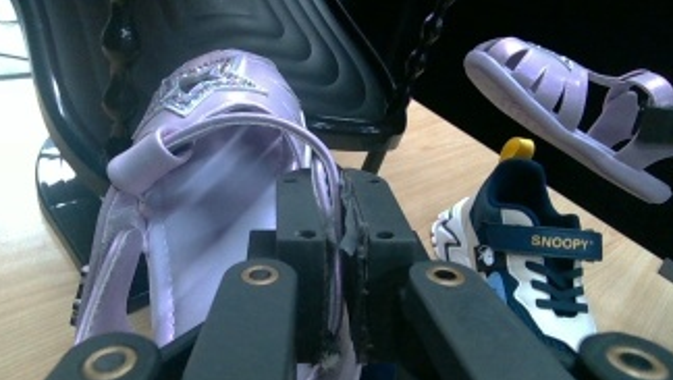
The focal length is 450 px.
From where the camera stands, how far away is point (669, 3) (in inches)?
42.49

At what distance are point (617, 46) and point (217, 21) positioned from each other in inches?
44.77

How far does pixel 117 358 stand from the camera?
57mm

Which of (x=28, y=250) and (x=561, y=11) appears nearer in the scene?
(x=28, y=250)

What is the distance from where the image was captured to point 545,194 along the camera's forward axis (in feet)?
1.29

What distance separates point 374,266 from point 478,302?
0.82 inches

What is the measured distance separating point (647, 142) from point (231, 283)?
0.33 m

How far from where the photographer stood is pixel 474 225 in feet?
1.26

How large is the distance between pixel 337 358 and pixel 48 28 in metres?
0.25

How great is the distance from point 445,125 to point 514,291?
1.260 feet

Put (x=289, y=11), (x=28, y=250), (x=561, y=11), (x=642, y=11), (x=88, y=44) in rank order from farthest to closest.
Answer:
(x=561, y=11)
(x=642, y=11)
(x=289, y=11)
(x=28, y=250)
(x=88, y=44)

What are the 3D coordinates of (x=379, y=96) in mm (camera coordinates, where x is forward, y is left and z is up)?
(401, -36, 81)

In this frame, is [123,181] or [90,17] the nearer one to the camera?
[123,181]

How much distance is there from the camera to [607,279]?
19.13 inches

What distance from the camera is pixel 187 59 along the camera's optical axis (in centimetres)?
29.4

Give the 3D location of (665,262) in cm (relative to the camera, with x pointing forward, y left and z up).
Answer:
(54.9, -38.0, -8.6)

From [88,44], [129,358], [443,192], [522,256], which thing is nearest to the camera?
[129,358]

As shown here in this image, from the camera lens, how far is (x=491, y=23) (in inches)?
52.14

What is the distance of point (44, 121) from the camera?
222mm

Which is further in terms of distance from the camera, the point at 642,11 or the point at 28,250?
the point at 642,11

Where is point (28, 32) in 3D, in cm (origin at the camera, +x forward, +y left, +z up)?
(23.0, 16.5, 8.4)

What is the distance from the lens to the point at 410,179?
52.4 centimetres

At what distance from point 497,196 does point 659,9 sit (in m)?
1.00
